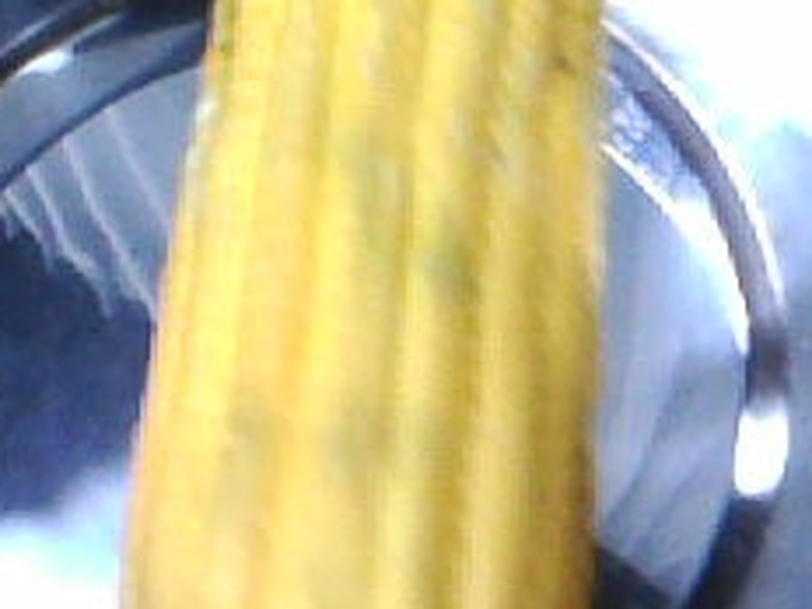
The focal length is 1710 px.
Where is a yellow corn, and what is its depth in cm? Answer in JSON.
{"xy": [362, 481], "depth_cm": 13.8}
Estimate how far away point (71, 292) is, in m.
0.227
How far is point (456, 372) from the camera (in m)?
0.143
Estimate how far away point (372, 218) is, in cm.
14.8
